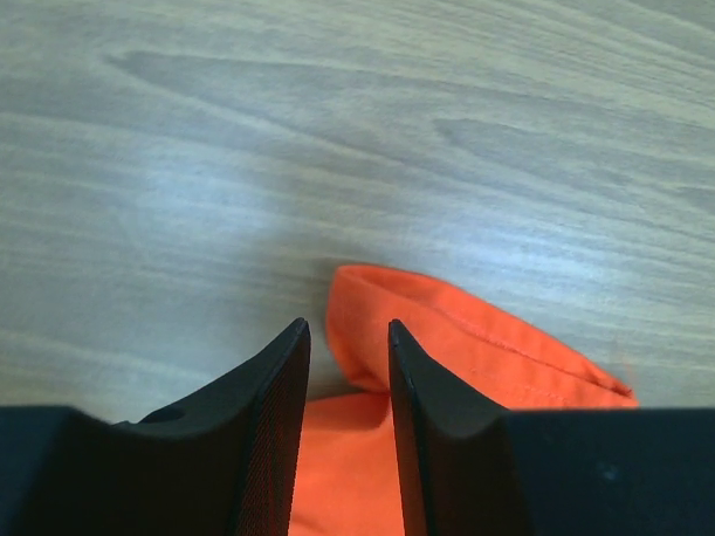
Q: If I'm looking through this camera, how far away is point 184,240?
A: About 17.8 centimetres
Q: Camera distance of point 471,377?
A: About 19.4 centimetres
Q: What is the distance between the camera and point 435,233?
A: About 18.8 centimetres
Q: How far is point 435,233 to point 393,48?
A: About 7.4 centimetres
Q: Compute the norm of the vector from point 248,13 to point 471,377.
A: About 16.8 centimetres
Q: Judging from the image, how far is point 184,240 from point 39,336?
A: About 6.7 centimetres
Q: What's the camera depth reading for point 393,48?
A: About 17.6 centimetres
